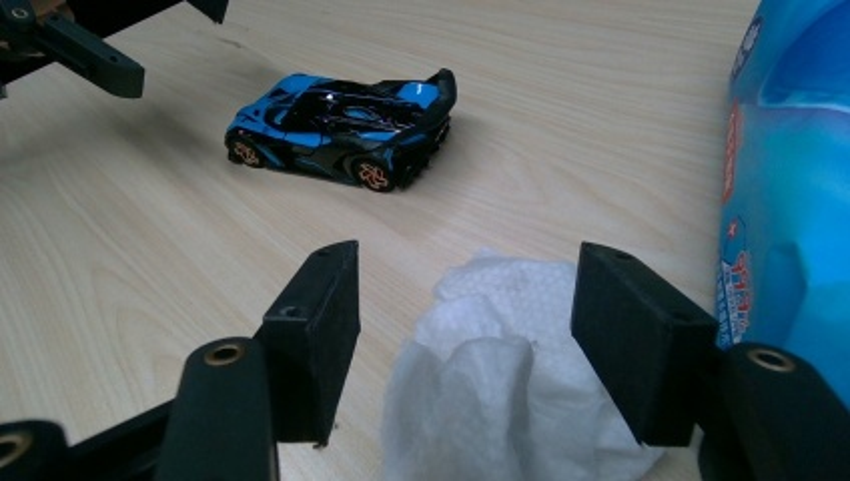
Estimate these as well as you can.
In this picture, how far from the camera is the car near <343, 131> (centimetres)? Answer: 22.7 cm
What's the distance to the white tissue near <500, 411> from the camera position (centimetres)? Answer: 9.4 cm
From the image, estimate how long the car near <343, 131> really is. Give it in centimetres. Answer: 12.9 cm
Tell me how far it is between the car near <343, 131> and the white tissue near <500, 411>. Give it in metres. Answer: 0.173 m
